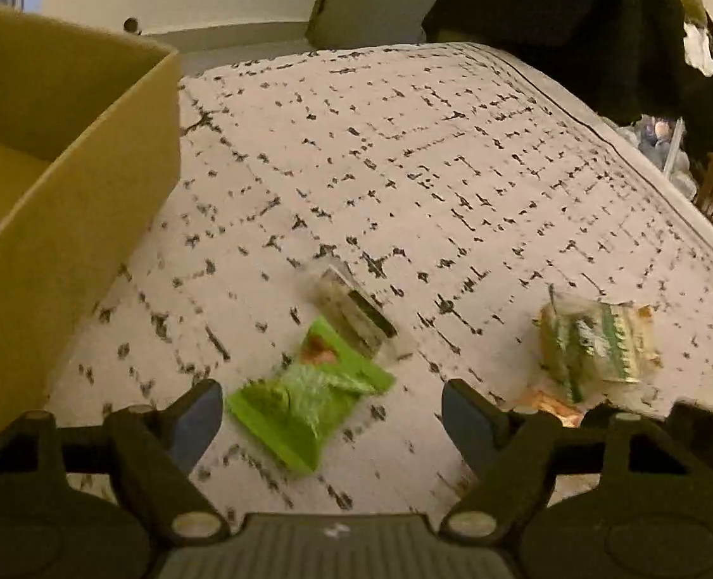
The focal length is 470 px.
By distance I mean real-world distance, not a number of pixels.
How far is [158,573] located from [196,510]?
0.59 inches

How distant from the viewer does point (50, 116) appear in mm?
204

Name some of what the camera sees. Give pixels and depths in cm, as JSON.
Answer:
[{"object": "cardboard box", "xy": [23, 257], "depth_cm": 11.6}, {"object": "green snack packet", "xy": [311, 402], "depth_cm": 18.0}]

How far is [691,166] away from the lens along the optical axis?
582 millimetres

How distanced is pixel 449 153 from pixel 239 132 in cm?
16.3

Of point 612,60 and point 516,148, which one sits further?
point 612,60

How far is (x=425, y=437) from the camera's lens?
0.208 m

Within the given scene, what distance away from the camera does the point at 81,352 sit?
183mm

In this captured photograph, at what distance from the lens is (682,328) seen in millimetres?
316

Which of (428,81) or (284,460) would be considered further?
(428,81)

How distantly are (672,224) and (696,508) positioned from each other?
475 millimetres

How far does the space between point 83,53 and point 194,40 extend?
126.8 centimetres

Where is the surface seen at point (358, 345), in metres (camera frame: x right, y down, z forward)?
(0.001, 0.026, 0.220)

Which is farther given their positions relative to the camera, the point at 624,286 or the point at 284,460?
the point at 624,286

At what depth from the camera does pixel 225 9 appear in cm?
122.1

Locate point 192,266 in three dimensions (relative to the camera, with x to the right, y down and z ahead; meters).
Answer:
(-0.084, -0.011, 0.231)

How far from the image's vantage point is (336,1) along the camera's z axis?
1.367m

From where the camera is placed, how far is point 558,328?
0.230 m
